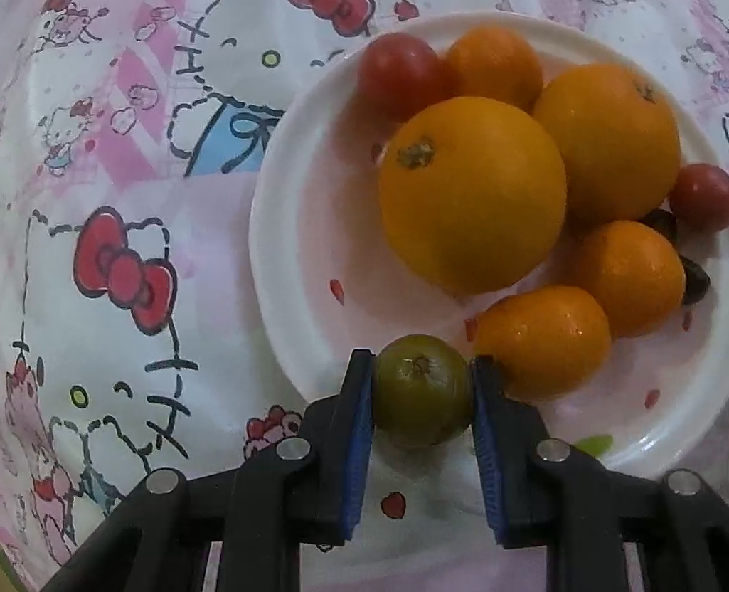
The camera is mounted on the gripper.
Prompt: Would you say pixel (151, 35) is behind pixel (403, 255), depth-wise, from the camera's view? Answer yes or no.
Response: yes

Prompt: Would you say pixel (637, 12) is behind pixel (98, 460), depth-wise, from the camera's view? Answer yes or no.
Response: yes

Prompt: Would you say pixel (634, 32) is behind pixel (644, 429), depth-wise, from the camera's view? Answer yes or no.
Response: yes

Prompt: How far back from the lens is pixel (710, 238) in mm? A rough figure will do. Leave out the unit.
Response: 142

